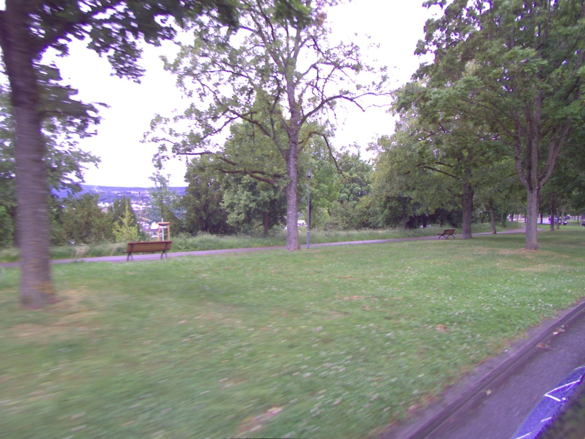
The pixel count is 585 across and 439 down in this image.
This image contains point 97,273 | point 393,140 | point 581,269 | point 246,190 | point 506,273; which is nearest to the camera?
point 97,273

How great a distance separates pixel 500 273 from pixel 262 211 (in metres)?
20.5

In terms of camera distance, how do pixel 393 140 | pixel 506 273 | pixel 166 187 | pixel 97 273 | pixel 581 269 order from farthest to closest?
pixel 393 140 > pixel 166 187 > pixel 581 269 > pixel 506 273 > pixel 97 273

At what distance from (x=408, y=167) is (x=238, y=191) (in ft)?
35.9

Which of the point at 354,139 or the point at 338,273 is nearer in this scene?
the point at 338,273

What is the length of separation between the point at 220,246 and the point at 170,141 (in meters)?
7.54

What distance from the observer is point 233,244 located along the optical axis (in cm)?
2090

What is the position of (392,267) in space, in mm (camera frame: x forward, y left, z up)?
(9297, -2468, -1151)

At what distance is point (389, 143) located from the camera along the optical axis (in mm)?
24200

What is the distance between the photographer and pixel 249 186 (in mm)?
23677

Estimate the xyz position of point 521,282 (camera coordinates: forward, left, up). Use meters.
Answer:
(7.61, -4.54, -1.20)

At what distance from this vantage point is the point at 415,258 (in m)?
11.1

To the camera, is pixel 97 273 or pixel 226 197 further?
pixel 226 197

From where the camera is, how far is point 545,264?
10.7m

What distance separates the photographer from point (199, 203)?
30.3 m

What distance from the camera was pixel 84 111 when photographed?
173 inches

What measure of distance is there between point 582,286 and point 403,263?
3.70 meters

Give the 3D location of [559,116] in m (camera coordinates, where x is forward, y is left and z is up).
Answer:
(12.37, -8.56, 3.18)

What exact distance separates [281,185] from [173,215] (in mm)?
20194

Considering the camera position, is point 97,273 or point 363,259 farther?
point 363,259

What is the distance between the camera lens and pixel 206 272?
8392 millimetres

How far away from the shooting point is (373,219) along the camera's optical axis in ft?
177

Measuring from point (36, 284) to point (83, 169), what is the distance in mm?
13920
